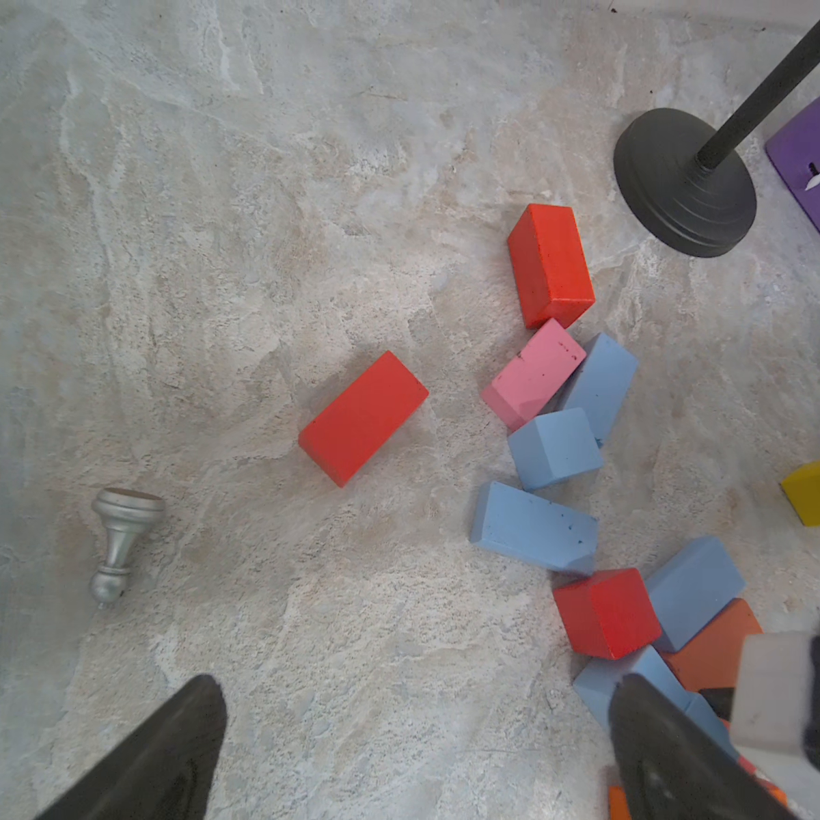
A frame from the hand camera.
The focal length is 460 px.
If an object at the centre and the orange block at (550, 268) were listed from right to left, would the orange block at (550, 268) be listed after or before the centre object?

Before.

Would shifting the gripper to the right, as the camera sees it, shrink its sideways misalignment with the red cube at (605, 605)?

Yes.

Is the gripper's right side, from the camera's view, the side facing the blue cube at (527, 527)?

Yes.

